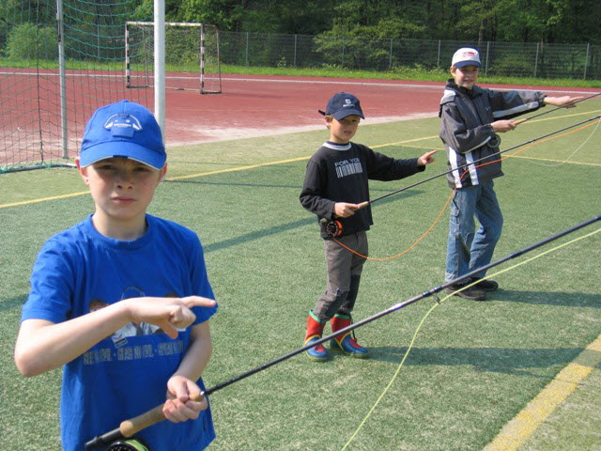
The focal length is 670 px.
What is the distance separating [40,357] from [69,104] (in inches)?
749

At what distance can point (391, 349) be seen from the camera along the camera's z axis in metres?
4.61

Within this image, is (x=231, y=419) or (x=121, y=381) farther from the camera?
(x=231, y=419)

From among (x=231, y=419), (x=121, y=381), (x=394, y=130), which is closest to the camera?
(x=121, y=381)

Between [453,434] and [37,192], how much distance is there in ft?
22.7

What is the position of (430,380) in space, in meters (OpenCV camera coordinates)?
(0.81, 0.96, 4.16)

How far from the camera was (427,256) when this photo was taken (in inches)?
263

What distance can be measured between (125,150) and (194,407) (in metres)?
0.72

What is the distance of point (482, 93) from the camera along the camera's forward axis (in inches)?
221

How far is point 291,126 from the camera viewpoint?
1730 centimetres

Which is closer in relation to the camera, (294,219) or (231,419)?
(231,419)

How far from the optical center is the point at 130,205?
6.23 ft

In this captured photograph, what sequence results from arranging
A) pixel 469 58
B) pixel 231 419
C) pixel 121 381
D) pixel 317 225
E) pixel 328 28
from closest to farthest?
pixel 121 381, pixel 231 419, pixel 469 58, pixel 317 225, pixel 328 28

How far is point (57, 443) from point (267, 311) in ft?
6.76

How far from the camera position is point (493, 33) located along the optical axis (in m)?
48.8

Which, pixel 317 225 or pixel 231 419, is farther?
pixel 317 225

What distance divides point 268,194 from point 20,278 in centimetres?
417

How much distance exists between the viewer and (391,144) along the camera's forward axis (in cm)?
1412

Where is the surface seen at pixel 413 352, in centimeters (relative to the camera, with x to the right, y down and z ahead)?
(77, 86, 455)

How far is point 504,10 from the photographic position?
4588 centimetres

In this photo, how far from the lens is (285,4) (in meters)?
49.8

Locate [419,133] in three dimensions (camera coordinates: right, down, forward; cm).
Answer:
(289, -222, 1633)

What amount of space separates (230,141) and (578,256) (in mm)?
8791
